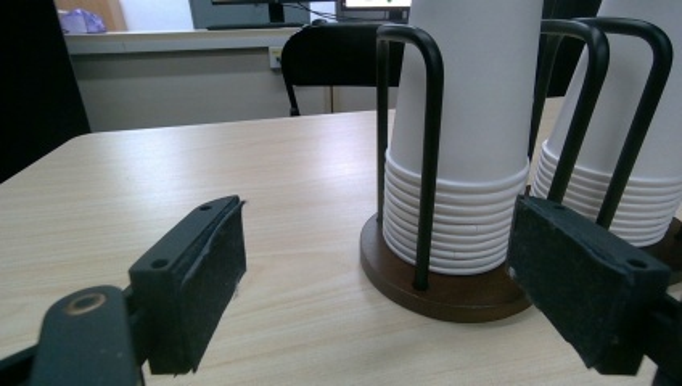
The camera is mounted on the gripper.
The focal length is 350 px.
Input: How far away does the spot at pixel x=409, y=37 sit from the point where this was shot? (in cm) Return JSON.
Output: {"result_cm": 13.7}
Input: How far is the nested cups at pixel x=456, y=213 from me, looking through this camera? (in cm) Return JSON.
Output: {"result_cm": 16.7}
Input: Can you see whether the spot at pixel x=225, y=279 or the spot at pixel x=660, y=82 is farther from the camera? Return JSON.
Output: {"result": "spot at pixel x=660, y=82"}
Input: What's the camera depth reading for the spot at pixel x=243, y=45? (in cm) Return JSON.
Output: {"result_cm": 139.5}
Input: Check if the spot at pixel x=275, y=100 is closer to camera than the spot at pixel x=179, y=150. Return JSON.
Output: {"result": false}
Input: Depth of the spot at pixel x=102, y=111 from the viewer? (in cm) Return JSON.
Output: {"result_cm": 138.0}
